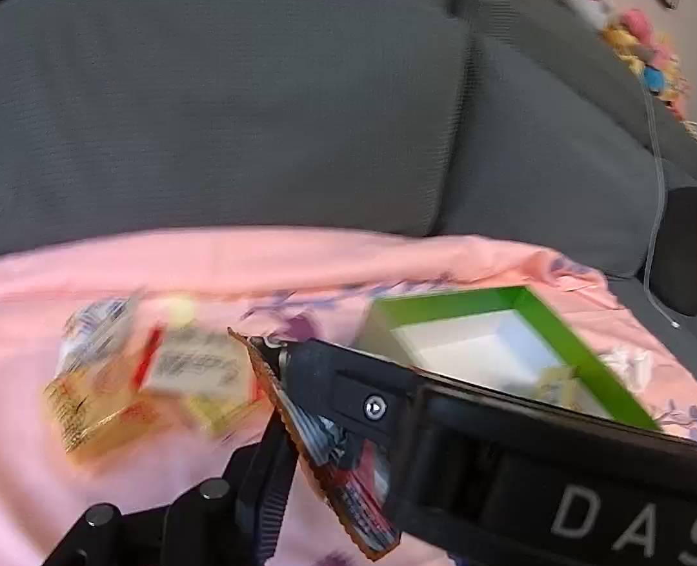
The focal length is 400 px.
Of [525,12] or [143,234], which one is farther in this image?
[525,12]

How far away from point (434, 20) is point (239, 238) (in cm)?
36.0

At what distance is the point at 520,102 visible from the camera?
49.3 cm

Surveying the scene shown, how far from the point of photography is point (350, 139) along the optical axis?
42.0cm

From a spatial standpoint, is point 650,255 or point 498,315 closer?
point 498,315

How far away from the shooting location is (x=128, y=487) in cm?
20.1

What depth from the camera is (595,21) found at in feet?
2.149

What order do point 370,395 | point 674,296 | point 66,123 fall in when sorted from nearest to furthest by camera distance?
1. point 370,395
2. point 66,123
3. point 674,296

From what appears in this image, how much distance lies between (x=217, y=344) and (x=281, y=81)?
0.265 meters

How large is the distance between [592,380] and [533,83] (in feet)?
1.445

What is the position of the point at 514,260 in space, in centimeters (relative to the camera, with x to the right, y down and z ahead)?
(22.6, -3.3, 51.1)

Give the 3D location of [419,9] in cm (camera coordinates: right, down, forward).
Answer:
(8.2, -34.3, 40.2)

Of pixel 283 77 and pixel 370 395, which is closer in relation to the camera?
pixel 370 395

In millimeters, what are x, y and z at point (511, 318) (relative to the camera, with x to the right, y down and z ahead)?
(174, 36, 399)

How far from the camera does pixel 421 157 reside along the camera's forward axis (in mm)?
485

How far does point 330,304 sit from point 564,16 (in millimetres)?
758

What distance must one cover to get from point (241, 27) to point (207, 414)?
362 mm

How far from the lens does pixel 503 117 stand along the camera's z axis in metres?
0.497

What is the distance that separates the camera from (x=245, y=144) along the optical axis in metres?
0.375

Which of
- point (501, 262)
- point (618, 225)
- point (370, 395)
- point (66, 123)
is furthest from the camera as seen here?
point (618, 225)

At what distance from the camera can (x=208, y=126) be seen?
13.89 inches

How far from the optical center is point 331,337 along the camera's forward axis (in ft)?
1.170

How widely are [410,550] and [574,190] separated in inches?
23.87
